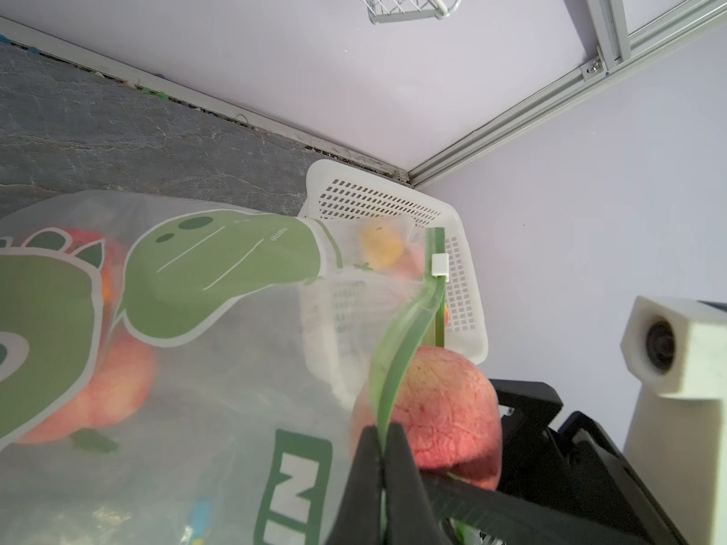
From this vantage point, how far off is the surface at (198,48)?

36 centimetres

What's the camera depth reading for the surface at (207,42)?

35 centimetres

camera to the surface at (61,116) distance pls

29 centimetres

Please identify which of the surface at (380,160) and the surface at (125,145) is nearest the camera.

the surface at (125,145)

what depth is the surface at (458,185) at

66 centimetres

Tell me the distance from the viewpoint to the surface at (699,497).

9 centimetres

Based on this photo, what's the distance between the surface at (207,42) and the surface at (458,185)?

50 centimetres

